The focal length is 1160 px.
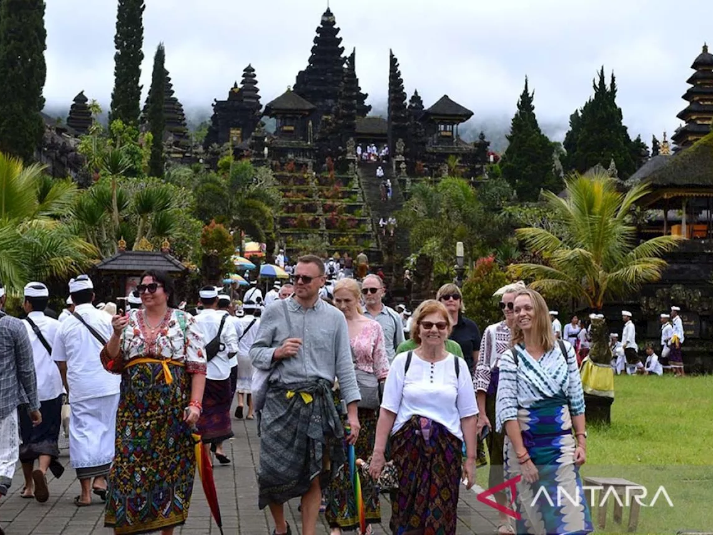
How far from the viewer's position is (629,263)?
29.5 meters

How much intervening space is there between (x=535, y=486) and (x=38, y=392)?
459 centimetres

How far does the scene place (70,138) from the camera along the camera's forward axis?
6136 centimetres

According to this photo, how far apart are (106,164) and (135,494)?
22.7 m

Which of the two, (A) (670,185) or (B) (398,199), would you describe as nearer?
(A) (670,185)

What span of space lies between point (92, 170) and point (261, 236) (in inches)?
371

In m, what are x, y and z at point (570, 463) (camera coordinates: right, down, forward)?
(1.14, 1.05, 6.22)

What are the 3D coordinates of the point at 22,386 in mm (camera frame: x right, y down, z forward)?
(-2336, 828, 8100)

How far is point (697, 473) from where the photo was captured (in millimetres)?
10773

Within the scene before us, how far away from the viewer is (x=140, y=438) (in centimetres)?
676

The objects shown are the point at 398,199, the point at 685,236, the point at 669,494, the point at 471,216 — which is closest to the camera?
the point at 669,494

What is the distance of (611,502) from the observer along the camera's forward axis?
8.15 meters

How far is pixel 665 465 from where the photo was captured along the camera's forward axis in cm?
1136

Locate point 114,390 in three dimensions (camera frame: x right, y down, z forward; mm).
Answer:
(-1917, 973, 9182)

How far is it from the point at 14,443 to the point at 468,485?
3398 mm

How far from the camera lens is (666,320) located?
2707cm

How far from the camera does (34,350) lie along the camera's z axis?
30.8 ft

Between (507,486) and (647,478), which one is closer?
(507,486)

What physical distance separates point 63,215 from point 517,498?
76.2 ft

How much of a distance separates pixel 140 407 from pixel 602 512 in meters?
3.29

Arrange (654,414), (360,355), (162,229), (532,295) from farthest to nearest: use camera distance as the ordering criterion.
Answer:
1. (162,229)
2. (654,414)
3. (360,355)
4. (532,295)

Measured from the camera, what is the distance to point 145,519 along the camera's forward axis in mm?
6737
